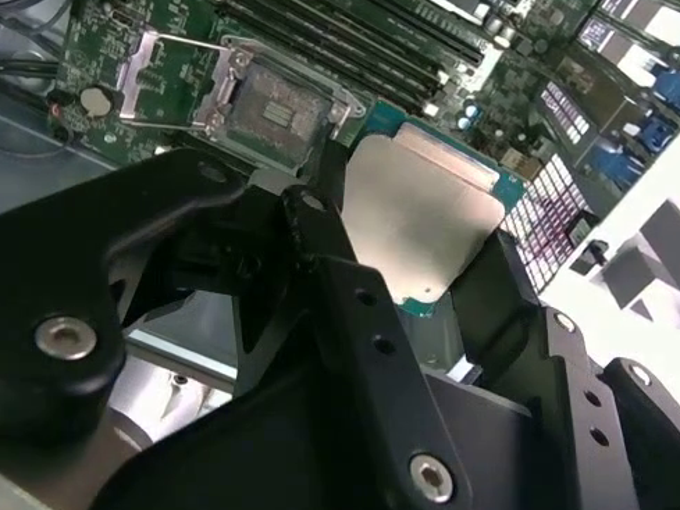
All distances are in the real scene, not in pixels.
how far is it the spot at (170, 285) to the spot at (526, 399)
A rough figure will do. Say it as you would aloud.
Seven centimetres
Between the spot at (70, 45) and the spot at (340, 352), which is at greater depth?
The spot at (70, 45)
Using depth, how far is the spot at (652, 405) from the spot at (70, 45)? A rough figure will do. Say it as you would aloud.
Thirty-nine centimetres
